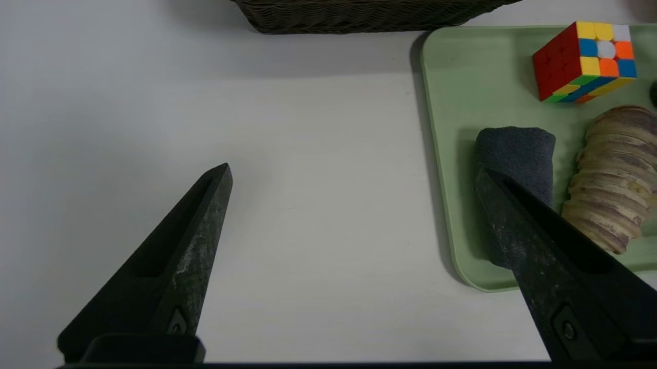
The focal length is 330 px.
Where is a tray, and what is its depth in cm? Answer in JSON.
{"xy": [480, 83], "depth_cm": 34.8}
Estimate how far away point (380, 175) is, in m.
0.319
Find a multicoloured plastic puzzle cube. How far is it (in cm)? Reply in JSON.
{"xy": [585, 65], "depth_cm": 29.9}
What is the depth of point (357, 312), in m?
0.291
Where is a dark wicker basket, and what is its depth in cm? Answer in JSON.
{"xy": [277, 16], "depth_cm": 29.4}
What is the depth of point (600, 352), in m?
0.068
